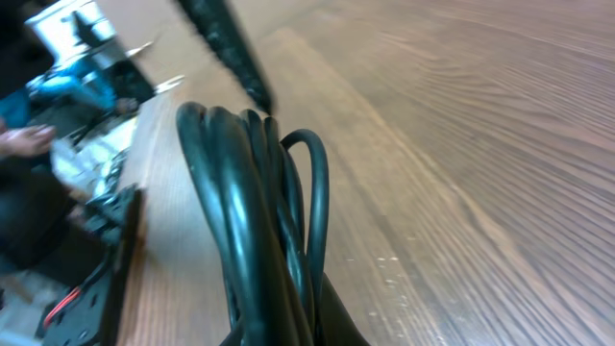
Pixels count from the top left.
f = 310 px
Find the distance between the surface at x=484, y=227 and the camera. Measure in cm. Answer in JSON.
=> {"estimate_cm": 25.1}
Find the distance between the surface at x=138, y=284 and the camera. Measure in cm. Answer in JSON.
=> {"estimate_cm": 35.8}
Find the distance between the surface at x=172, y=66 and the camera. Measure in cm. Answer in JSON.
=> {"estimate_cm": 79.5}
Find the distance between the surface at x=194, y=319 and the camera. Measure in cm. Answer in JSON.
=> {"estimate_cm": 29.6}
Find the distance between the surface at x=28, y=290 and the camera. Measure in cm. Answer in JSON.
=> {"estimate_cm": 180.5}
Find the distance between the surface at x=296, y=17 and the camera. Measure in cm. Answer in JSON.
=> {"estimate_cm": 80.7}
